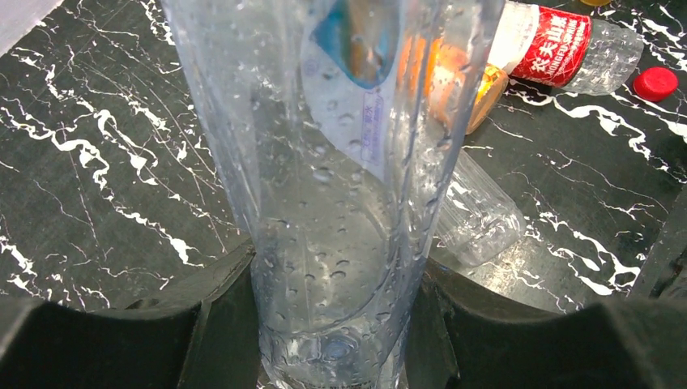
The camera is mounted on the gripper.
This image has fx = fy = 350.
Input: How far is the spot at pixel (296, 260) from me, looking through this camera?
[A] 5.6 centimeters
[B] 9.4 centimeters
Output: [B]
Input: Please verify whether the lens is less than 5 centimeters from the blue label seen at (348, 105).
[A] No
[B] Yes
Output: [A]
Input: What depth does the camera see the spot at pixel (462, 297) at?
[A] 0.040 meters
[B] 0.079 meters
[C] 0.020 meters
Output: [B]
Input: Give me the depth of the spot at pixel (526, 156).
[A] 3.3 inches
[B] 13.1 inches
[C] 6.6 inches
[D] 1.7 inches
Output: [B]
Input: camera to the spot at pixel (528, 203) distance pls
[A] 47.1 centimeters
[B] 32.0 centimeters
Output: [B]
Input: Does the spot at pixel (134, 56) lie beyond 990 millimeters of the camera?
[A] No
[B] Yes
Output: [A]
